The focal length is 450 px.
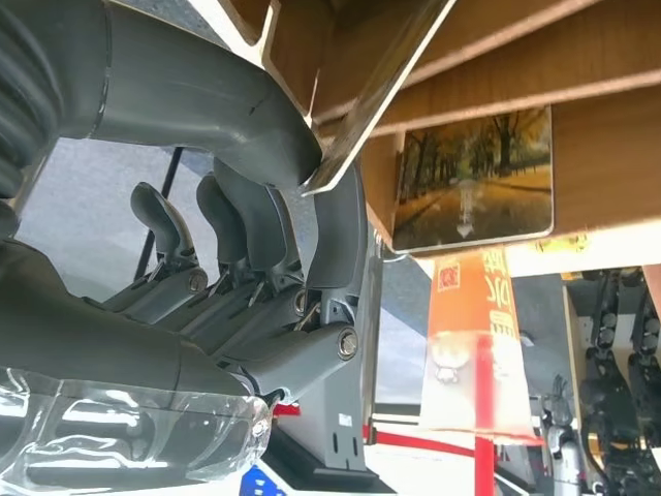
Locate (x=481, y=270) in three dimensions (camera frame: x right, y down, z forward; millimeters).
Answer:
(119, 18, 352)

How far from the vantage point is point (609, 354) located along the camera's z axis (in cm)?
184.9

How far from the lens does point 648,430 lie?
160.2 centimetres

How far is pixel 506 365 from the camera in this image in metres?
0.328

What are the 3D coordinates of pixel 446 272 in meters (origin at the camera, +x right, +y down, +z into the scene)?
(0.095, 0.020, 0.366)

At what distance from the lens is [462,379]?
1.070ft

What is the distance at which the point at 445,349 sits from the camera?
0.345 metres

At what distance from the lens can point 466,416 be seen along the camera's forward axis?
308 mm

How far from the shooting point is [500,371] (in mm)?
324

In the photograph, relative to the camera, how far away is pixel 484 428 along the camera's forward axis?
0.300 metres

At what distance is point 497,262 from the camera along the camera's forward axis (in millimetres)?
364
